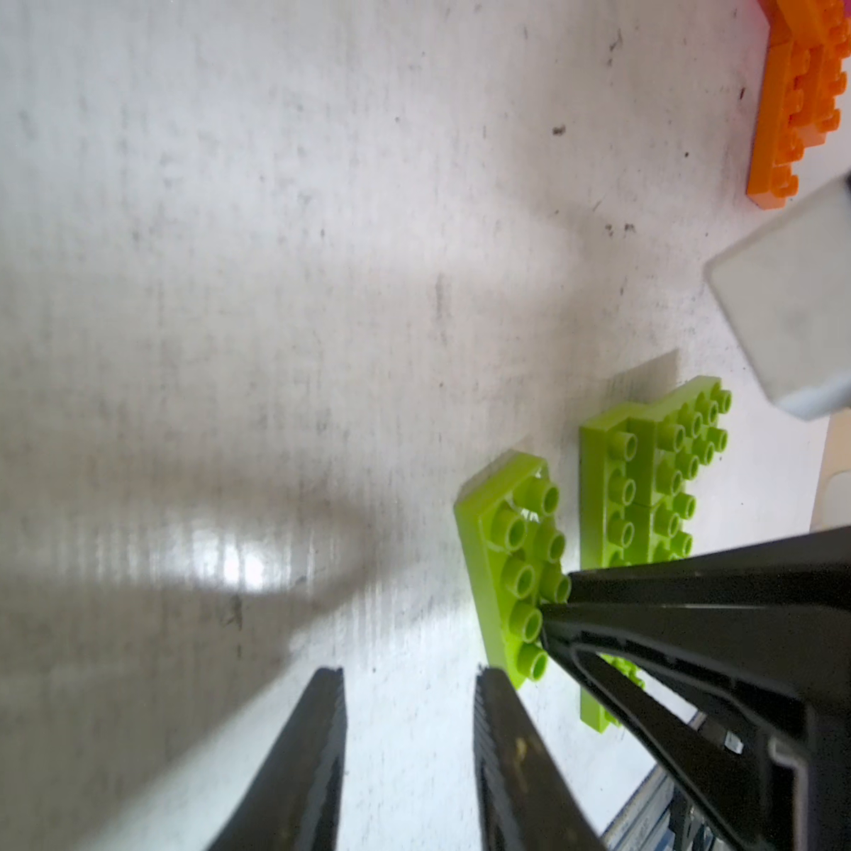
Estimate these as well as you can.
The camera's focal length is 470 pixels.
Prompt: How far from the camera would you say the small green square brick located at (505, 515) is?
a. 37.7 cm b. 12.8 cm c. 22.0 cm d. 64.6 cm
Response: b.

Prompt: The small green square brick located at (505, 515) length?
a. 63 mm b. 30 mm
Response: a.

